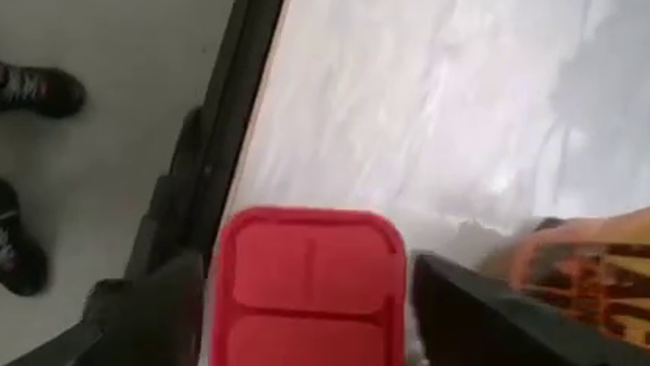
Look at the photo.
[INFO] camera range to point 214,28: 112 centimeters.
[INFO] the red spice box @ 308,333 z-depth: 12 centimeters.
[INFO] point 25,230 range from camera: 100 centimeters.
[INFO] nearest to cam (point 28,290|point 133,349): Point 133,349.
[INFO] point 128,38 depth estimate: 109 centimeters.
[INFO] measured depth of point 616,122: 22 centimeters.
